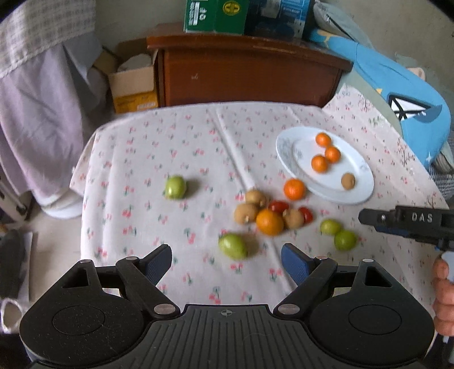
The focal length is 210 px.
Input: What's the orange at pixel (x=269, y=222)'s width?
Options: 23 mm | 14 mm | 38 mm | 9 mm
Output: 38 mm
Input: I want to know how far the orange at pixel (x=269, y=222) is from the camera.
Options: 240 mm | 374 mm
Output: 240 mm
